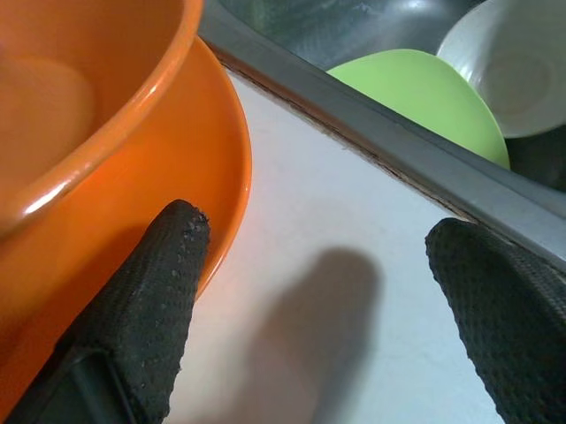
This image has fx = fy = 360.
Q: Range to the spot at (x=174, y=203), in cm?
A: 9.2
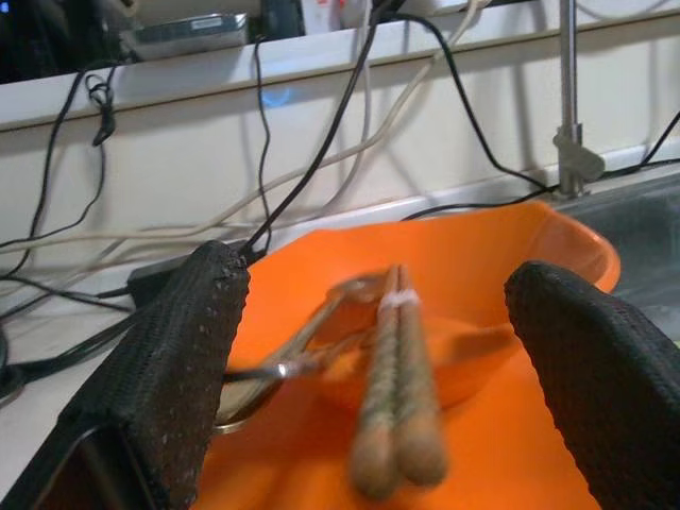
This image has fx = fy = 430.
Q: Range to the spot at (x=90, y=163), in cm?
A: 46.6
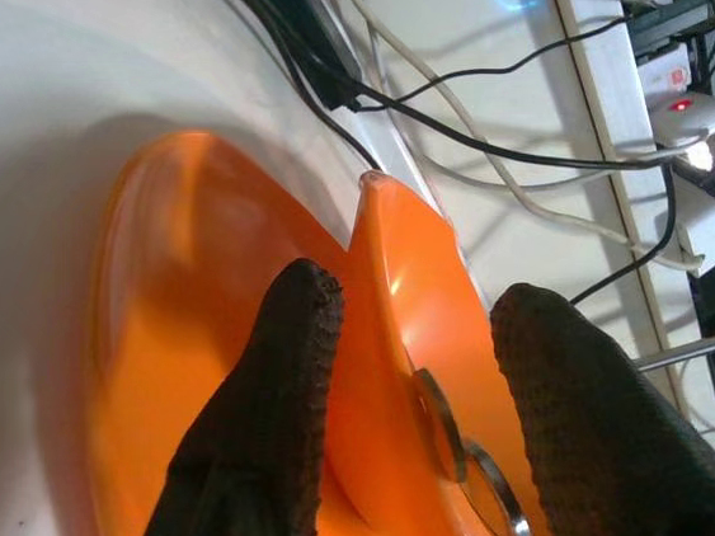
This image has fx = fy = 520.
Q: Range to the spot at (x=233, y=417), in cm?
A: 6.3
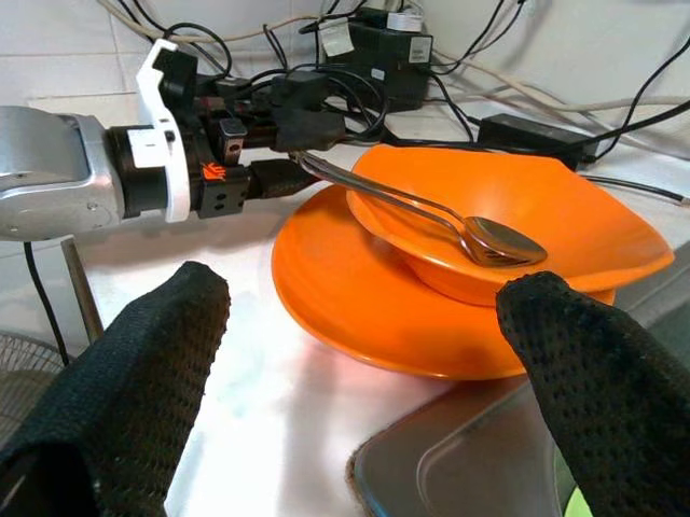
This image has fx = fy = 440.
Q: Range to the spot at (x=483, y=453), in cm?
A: 19.4
